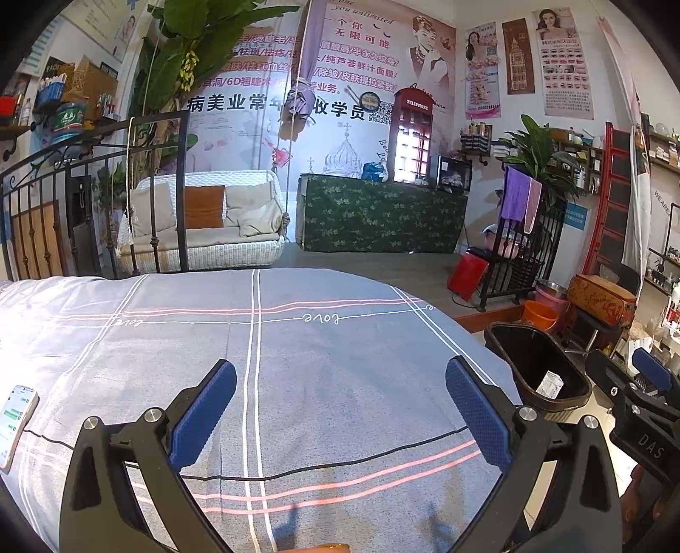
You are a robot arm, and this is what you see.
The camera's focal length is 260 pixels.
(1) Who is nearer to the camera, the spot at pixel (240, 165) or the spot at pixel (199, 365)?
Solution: spot at pixel (199, 365)
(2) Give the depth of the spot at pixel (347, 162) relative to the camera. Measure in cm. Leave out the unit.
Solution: 263.7
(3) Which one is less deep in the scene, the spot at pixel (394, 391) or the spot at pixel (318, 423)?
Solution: spot at pixel (318, 423)
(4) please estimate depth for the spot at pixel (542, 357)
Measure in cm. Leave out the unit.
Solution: 50.2
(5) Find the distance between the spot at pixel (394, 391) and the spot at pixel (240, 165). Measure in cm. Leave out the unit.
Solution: 263.9
